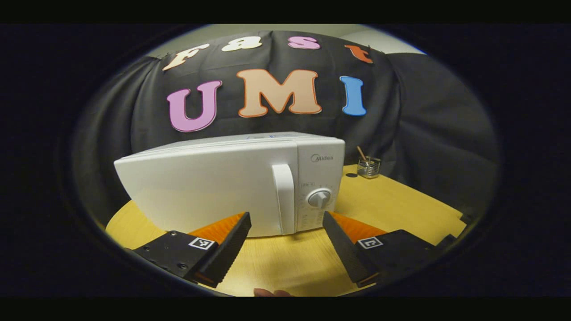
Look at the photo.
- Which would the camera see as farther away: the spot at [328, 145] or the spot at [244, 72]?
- The spot at [244, 72]
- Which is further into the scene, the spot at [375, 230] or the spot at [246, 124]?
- The spot at [246, 124]
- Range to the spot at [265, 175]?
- 19.6 cm
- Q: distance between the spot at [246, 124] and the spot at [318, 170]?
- 46.4 cm
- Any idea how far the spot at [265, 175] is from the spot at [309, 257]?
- 19.7 cm
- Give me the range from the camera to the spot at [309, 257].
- 20.9 cm
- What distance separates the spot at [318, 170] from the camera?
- 21.0 cm
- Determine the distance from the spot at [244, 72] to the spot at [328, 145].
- 55.5 cm
